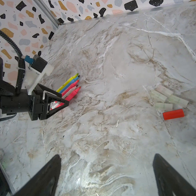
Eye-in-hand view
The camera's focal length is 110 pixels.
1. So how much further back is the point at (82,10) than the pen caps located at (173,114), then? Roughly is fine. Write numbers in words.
thirty-seven centimetres
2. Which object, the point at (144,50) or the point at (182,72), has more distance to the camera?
the point at (144,50)
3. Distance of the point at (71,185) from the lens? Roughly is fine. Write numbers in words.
twenty-nine centimetres
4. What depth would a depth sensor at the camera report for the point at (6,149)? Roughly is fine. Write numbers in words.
forty-nine centimetres
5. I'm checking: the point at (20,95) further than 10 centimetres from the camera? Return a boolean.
true
